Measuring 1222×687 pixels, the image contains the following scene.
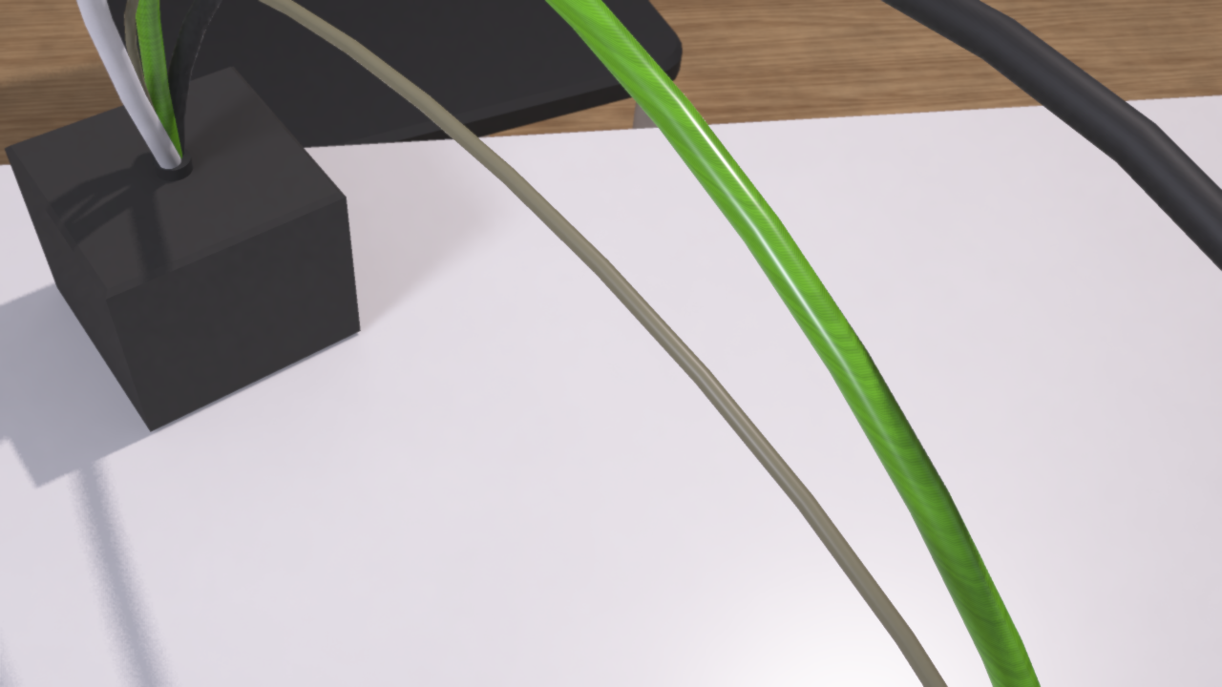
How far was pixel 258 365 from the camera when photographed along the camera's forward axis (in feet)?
1.59

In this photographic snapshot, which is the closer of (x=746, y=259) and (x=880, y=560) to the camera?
(x=880, y=560)

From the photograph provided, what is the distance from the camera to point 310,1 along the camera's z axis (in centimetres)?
105.0

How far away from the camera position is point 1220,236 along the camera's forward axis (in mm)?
175

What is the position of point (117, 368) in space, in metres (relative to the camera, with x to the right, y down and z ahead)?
(-0.183, 0.009, 0.466)

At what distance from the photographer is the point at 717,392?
19.8cm

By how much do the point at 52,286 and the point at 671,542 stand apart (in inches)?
10.78

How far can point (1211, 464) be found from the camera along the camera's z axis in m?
0.51

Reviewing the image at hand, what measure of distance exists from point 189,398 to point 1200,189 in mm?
383

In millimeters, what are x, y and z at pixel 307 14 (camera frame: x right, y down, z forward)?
(-62, -68, 259)

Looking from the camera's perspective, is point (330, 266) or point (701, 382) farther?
point (330, 266)

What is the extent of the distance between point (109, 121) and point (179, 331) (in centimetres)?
8.7

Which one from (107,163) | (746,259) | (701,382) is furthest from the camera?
(746,259)

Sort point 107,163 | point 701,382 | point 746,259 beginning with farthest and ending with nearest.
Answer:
point 746,259, point 107,163, point 701,382

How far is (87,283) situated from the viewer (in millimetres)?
432

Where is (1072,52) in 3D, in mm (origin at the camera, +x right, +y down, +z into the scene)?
(690, -436, 1878)

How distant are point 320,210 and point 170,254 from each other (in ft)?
0.18

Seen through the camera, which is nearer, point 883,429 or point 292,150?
point 883,429

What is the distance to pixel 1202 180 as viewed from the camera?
0.18 metres

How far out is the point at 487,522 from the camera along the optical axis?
1.510ft

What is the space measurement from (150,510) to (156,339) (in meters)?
0.06

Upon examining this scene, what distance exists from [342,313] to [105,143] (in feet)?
0.35

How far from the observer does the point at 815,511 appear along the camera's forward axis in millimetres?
192
